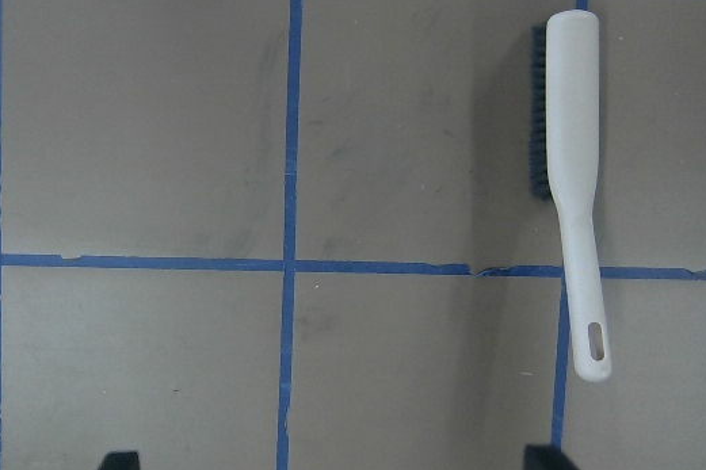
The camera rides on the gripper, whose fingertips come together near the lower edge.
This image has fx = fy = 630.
My fingers need to get to the white brush handle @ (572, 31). Left or right, up or down, forward or back, by how much each? Give it in m. Answer in JSON. Count right and down and forward as positive. -> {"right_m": 0.211, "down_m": -0.185, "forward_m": 0.341}
